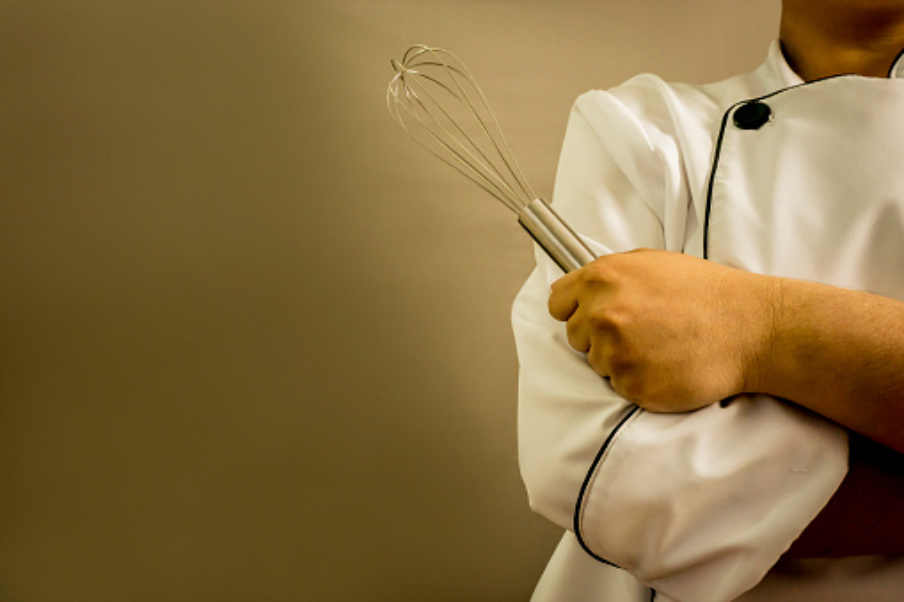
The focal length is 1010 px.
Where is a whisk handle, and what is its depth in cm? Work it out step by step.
Position in the image: (555, 237)
Endpoints: (524, 206), (583, 265)
Size in pixels = sqrt((583 - 524)^2 + (265 - 206)^2) = 83 px
True size ≈ 4.8 cm
Distance from the camera = focal length * true size / size in pixels = 1010 * 4.8 / 83 = 58.4 cm
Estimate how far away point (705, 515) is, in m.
0.524
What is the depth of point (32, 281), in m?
0.813
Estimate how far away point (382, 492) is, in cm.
85.5
